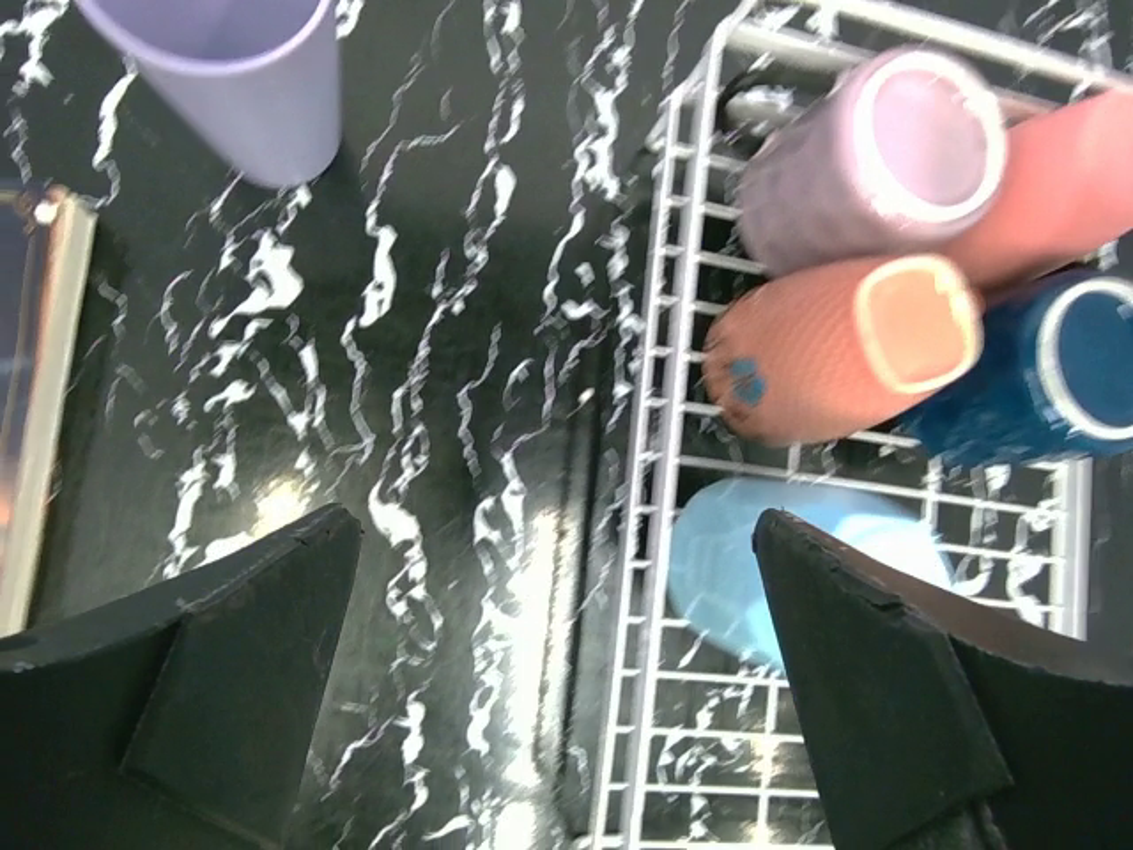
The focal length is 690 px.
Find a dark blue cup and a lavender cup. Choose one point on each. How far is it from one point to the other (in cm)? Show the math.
Dark blue cup: pixel (1048, 390), depth ≈ 28.6 cm
Lavender cup: pixel (245, 69), depth ≈ 23.4 cm
Gap in the image plane ≈ 33.0 cm
Depth gap = 28.6 - 23.4 = 5.2 cm
Straight-line distance = √(gap in the image plane² + depth gap²) = √(33.0² + 5.2²) = 33.4 cm
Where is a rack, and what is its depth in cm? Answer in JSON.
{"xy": [701, 762], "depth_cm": 38.0}
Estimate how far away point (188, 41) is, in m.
0.295
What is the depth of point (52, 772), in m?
0.061
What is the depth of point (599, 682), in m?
0.372
